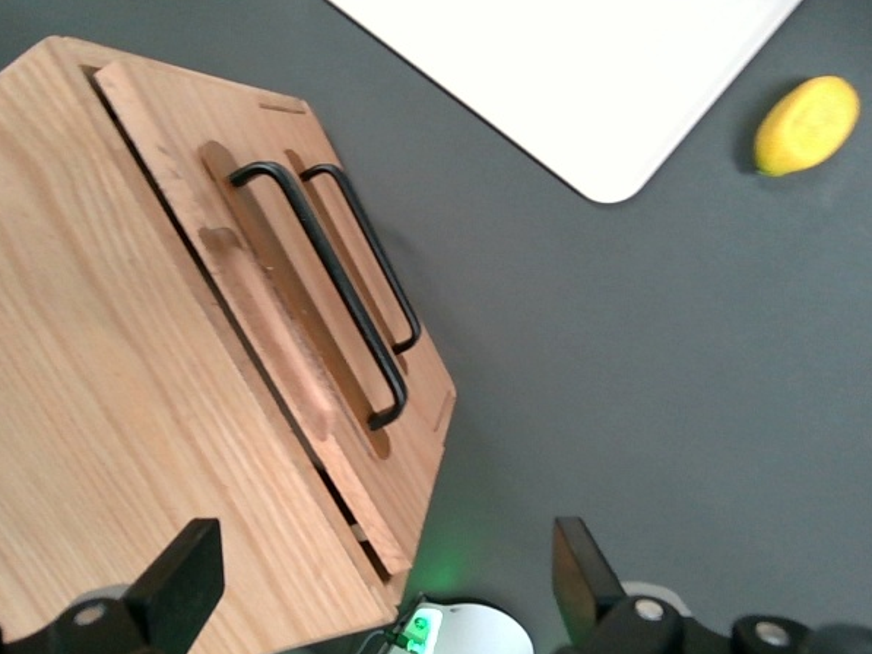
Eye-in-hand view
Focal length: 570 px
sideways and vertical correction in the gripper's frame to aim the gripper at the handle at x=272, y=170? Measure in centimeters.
left: 7 centimeters, then up: 12 centimeters
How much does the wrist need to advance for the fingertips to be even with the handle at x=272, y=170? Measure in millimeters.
162 millimeters
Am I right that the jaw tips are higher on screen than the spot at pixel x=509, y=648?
yes
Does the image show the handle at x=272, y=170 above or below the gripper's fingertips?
above
